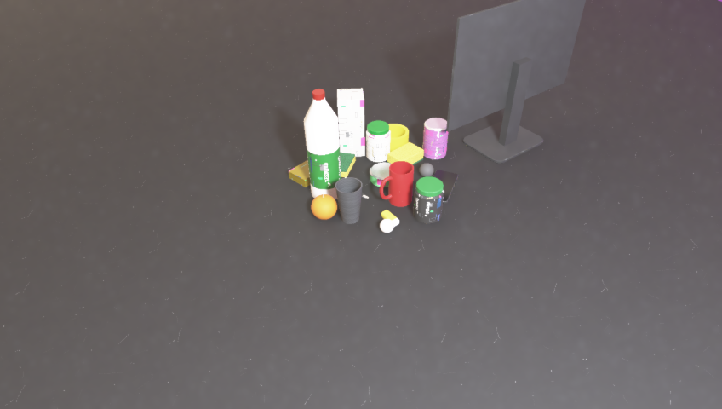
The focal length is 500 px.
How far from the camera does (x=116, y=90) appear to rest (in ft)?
6.407

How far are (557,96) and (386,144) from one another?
766 mm

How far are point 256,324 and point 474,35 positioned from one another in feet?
2.898

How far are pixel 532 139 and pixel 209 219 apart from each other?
3.362 feet

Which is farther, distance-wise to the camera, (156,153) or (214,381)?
(156,153)

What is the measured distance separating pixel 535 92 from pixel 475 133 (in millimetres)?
220

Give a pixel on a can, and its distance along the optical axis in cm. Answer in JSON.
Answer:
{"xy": [435, 138], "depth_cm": 148.1}

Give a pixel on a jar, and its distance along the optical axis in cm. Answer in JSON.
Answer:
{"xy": [377, 141], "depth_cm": 147.4}

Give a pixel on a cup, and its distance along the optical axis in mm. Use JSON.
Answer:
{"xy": [349, 199], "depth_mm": 1248}

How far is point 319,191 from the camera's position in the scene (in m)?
1.369

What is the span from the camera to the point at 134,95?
75.62 inches

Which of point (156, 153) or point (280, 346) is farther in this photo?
point (156, 153)

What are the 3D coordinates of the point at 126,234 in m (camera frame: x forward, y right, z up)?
(1.297, -0.614, -0.079)

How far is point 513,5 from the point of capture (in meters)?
1.295

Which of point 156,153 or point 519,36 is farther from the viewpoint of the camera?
point 156,153

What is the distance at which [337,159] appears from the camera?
1327 millimetres

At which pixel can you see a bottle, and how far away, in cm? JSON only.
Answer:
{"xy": [322, 146], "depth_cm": 127.3}

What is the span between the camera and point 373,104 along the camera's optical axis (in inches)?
71.70

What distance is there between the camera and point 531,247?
1.229m

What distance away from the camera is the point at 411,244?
1.247 meters

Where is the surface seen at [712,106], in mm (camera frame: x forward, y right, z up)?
(1754, 1242, 345)
